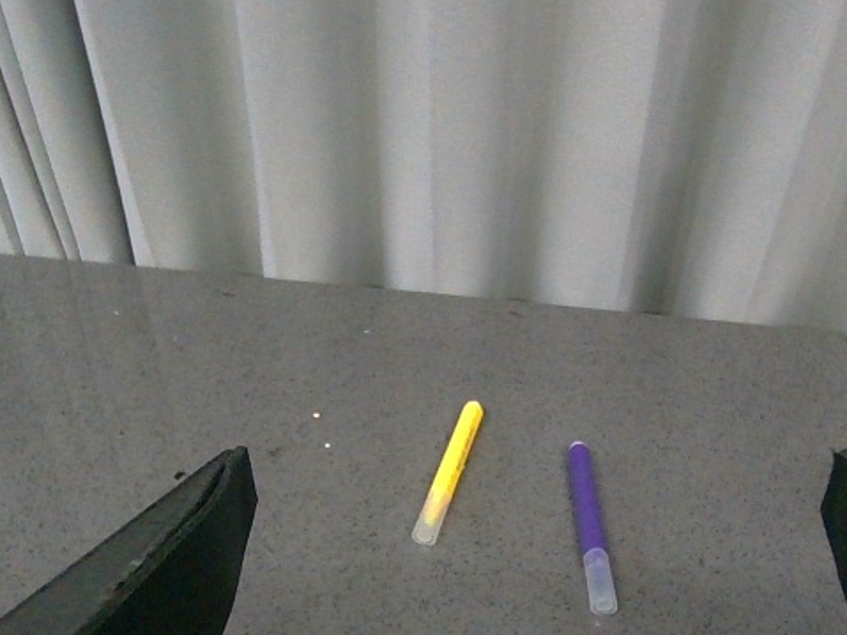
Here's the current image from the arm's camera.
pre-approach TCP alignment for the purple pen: Right by 7 centimetres, down by 26 centimetres.
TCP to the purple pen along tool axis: 27 centimetres.
